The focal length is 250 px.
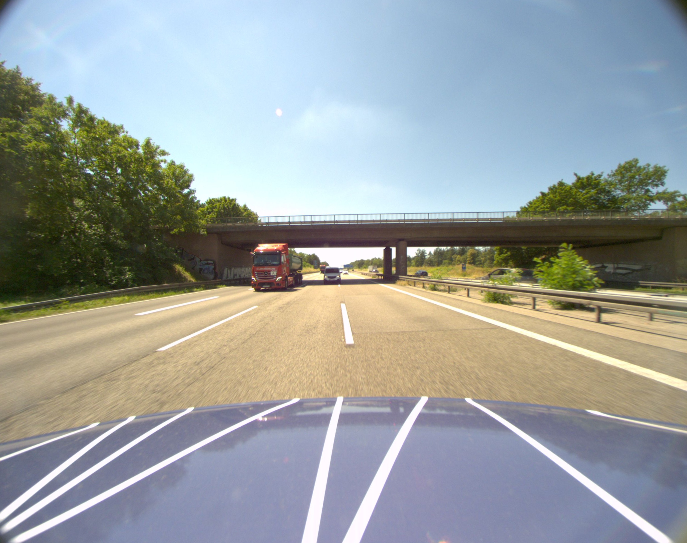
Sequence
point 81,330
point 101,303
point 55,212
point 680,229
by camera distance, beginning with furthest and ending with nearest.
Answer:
point 680,229, point 55,212, point 101,303, point 81,330

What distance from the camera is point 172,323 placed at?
8155 millimetres

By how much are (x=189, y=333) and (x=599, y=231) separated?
36.7 metres

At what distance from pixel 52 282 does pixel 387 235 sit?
2721 centimetres

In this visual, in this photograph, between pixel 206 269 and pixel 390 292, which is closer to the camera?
pixel 390 292

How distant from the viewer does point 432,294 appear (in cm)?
1479

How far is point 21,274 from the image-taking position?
14907 millimetres

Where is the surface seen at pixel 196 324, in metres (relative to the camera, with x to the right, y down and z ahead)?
(-4.70, 1.71, 7.92)

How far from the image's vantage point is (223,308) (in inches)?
436

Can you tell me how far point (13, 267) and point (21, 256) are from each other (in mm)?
1115

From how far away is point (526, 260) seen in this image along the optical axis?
5301 centimetres

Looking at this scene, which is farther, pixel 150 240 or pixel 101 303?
pixel 150 240

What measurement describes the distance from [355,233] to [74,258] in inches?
909

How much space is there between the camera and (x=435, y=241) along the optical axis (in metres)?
33.8

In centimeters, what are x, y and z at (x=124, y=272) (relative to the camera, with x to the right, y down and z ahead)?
(-1670, 9, 1881)

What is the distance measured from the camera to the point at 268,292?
741 inches

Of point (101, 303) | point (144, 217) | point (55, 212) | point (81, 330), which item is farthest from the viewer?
point (144, 217)

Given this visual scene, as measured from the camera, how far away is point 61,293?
1580 cm

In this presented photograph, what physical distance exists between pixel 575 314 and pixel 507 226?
19.3m

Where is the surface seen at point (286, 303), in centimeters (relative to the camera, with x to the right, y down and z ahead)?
(-286, 160, 1240)

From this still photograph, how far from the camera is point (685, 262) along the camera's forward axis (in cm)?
2442

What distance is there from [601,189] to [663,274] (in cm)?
2031

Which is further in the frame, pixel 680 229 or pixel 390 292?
pixel 680 229
